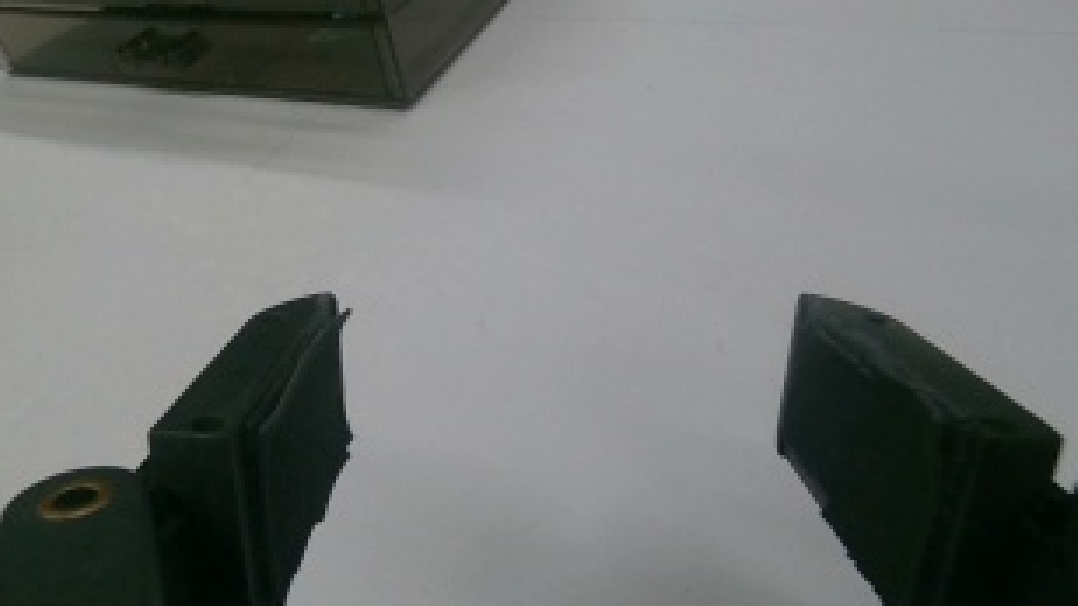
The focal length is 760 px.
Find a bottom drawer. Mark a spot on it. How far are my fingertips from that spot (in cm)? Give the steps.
Where the fingertips would meet: pixel (562, 369), depth ≈ 11.2 cm
Bottom drawer: pixel (253, 54), depth ≈ 29.8 cm
Ahead = object depth − fingertip depth = 29.8 − 11.2 = 18.6 cm
Right of the fingertips ≈ -10.7 cm
Down from the fingertips ≈ -11.3 cm
Straight-line distance = √(ahead² + right² + down²) = √(18.6² + (-10.7)² + (-11.3)²) = 24.3 cm
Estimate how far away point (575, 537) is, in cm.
15.6
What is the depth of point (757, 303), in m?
0.195
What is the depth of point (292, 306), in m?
0.097
